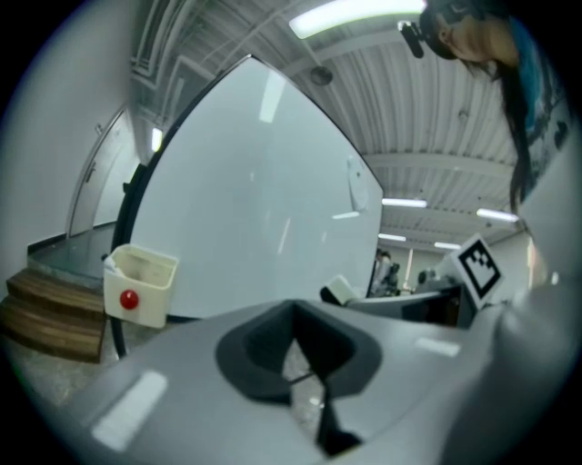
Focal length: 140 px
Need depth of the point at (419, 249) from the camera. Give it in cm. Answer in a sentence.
The distance from the camera to the point at (419, 249) is 402.0 cm.
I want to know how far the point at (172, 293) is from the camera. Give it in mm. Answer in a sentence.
Along the camera's viewing axis, the point at (172, 293) is 238 mm out.
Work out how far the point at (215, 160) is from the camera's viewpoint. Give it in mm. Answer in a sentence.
From where the picture was taken, the point at (215, 160) is about 291 mm away.
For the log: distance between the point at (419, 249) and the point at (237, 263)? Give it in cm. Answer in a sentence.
The point at (419, 249) and the point at (237, 263) are 613.6 cm apart.
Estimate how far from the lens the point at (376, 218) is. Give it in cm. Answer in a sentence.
The distance from the camera to the point at (376, 218) is 88.8 cm.
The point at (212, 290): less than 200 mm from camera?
no
